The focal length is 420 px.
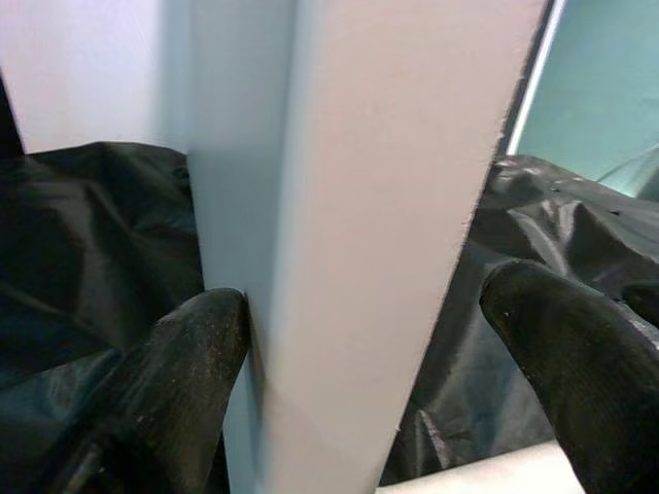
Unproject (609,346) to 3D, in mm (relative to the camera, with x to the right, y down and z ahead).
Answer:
(44, 16, 66)

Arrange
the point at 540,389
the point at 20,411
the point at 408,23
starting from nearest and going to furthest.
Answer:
the point at 408,23
the point at 540,389
the point at 20,411

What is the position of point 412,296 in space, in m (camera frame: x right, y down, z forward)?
(0.016, 0.010, 0.084)

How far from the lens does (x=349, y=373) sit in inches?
3.52

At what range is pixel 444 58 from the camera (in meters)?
0.06

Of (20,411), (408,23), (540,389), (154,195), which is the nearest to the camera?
(408,23)

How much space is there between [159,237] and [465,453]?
1.012ft

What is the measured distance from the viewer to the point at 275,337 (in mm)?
82

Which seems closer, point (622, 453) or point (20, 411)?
point (622, 453)

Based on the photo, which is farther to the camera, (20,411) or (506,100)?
(20,411)

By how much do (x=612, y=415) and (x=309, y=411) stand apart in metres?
0.06

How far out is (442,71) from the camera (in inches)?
2.43

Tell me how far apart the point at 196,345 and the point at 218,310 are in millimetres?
14

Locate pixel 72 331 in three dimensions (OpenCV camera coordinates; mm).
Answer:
(-170, 56, 269)

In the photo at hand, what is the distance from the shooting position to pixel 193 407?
0.217 ft

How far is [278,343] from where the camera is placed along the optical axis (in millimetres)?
82

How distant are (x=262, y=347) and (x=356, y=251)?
1.26 inches

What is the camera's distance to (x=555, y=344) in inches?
2.94

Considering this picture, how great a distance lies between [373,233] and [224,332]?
35mm

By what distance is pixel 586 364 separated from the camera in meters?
0.07

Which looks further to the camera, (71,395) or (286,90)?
(71,395)

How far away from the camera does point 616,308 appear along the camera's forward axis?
0.07 m

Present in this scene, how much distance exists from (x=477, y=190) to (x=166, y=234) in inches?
14.37
